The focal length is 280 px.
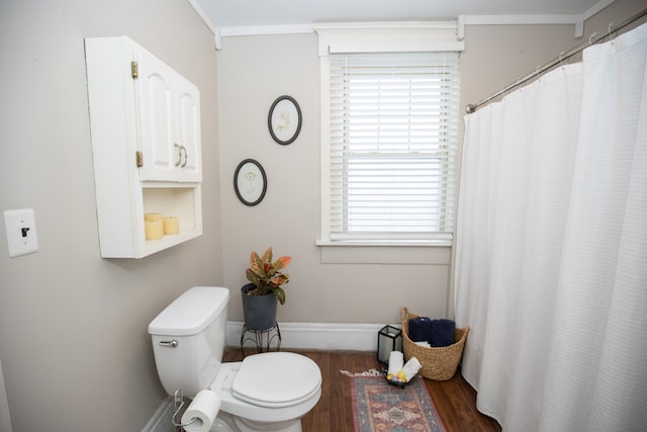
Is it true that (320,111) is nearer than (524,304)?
No

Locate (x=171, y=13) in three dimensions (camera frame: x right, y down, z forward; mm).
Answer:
(-806, -1072, 1500)

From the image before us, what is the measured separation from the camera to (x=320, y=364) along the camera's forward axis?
2.06 meters

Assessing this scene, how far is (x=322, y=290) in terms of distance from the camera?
7.28ft

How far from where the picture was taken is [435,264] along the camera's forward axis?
2.16 metres

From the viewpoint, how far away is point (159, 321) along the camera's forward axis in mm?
1146

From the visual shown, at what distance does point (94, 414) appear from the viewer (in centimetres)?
104

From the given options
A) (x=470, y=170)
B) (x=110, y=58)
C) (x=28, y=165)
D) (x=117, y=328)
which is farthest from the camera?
(x=470, y=170)

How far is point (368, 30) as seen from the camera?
2020 mm

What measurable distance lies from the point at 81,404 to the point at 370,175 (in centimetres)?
191

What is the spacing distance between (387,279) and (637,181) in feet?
4.97

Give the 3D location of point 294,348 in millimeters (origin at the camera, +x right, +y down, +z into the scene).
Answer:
(-228, 1048, 2240)

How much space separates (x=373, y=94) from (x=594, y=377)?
190 centimetres

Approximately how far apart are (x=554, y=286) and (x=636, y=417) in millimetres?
471

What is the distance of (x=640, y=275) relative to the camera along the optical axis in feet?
2.93

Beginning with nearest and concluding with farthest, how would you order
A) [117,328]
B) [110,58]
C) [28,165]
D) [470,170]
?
[28,165] < [110,58] < [117,328] < [470,170]

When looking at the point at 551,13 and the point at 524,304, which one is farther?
the point at 551,13

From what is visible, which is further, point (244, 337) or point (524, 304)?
point (244, 337)

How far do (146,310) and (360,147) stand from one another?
1.65 meters

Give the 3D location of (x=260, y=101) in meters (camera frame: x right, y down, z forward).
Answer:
(-0.47, -0.84, 2.09)

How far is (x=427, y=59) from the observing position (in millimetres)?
2025

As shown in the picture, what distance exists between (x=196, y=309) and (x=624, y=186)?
5.58ft

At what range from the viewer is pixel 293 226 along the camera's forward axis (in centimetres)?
218
